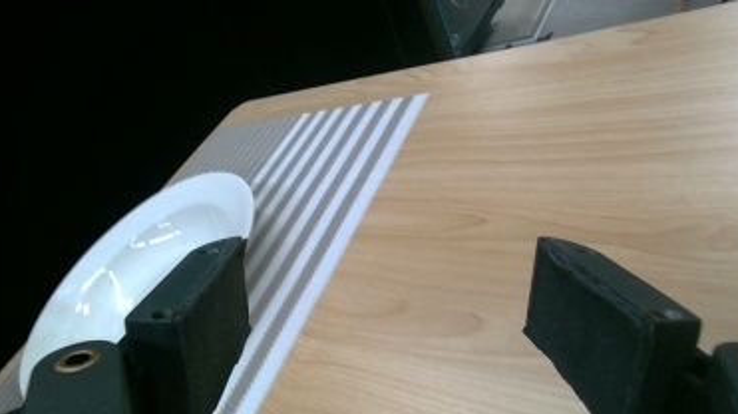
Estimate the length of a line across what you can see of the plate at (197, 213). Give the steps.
Actual span: about 21.6 cm
Edges: (23, 357), (243, 180)
Span in pixels = sqrt((243 - 23)^2 + (357 - 180)^2) = 282 px
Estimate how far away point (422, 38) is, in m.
1.203
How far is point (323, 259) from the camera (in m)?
0.288
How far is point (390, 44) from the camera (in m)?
1.240
